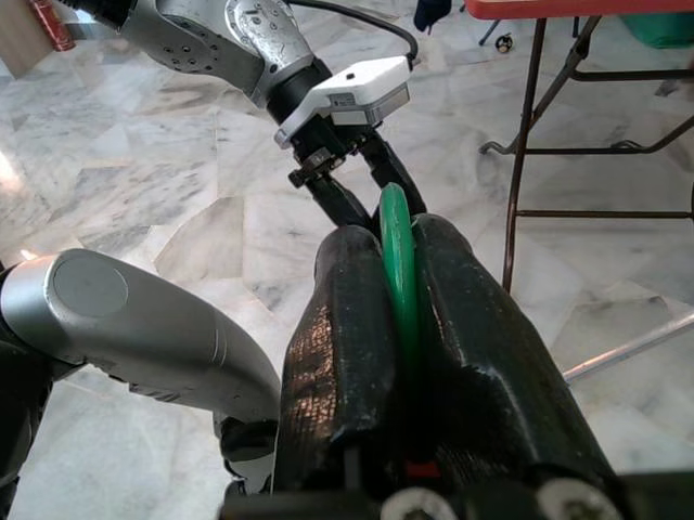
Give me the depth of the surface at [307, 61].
0.289 metres
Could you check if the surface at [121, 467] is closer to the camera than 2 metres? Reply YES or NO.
YES
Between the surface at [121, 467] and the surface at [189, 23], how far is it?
0.917 metres
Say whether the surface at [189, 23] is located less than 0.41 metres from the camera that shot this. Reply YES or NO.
YES
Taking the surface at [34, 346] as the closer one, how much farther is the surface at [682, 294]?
0.733 metres
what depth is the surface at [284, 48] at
0.285 metres
